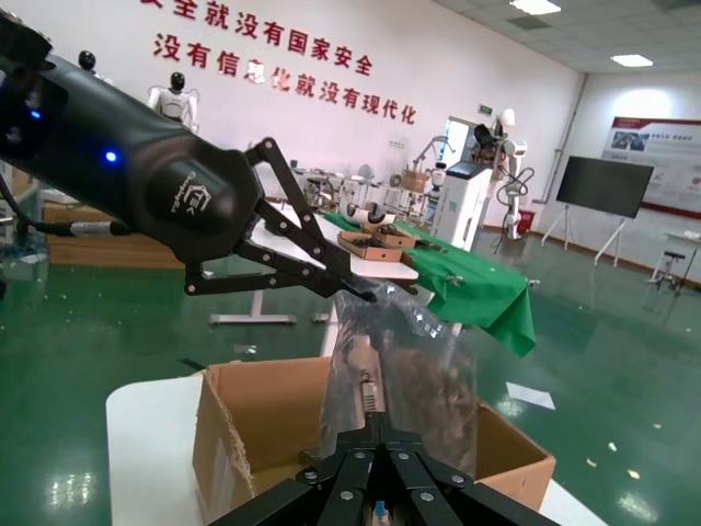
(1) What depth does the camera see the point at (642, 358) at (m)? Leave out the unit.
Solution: 3.29
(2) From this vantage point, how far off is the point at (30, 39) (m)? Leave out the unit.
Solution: 0.20
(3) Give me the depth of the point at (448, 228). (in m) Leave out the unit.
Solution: 3.27
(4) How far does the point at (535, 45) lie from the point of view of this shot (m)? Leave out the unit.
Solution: 6.83
